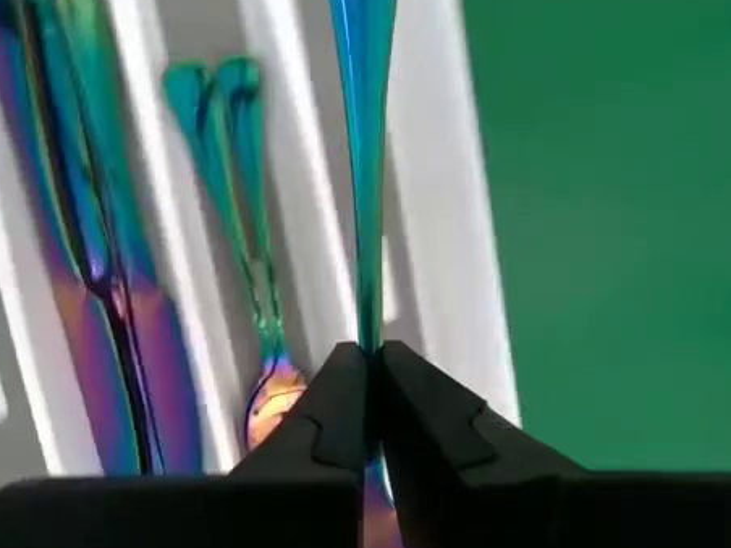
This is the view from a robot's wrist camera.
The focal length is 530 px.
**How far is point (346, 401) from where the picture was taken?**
approximately 7.6 centimetres

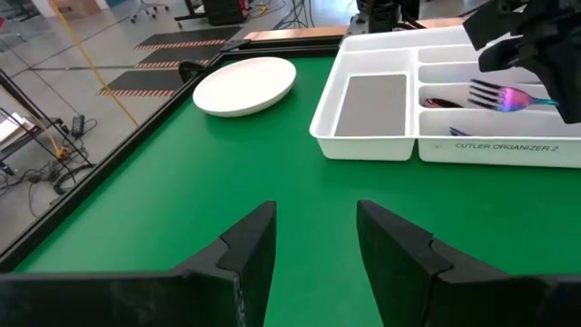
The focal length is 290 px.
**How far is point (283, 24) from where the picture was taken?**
approximately 381.9 centimetres

